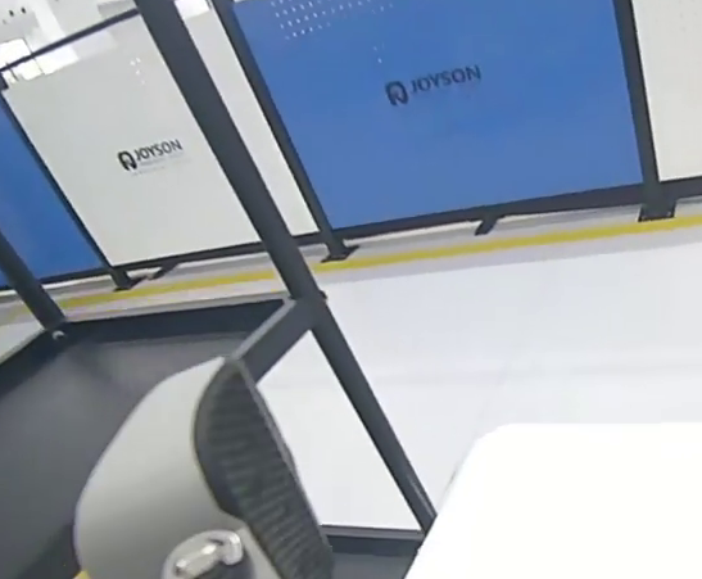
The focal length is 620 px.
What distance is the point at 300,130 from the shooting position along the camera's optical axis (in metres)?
2.77

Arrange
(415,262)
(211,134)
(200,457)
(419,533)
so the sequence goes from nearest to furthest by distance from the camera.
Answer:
(200,457) → (211,134) → (419,533) → (415,262)

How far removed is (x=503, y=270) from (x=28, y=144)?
2426 millimetres

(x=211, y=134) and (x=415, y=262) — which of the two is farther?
(x=415, y=262)

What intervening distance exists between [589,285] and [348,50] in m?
1.27

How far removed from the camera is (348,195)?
2849mm

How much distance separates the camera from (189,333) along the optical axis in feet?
2.19

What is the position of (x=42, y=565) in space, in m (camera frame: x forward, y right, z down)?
(0.383, -0.172, 0.156)

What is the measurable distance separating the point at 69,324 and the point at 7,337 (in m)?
3.21

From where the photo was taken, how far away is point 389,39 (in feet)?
7.92

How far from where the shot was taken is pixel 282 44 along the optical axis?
2620 millimetres

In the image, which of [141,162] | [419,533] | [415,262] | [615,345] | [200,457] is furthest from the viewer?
[141,162]

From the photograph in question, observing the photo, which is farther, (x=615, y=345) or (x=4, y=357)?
(x=615, y=345)

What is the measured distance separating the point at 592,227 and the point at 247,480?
2.49 metres

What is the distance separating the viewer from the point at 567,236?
93.43 inches

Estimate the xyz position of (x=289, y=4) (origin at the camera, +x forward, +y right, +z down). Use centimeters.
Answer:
(253.1, -20.5, -102.7)

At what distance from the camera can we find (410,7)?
2.32m

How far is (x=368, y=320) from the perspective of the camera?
2336 mm

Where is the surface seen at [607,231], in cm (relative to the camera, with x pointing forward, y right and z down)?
(228.7, 97.5, -24.5)

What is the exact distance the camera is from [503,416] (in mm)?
1534

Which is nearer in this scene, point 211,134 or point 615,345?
point 211,134

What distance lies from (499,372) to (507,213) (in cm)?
106.3

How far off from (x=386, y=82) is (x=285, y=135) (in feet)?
1.74
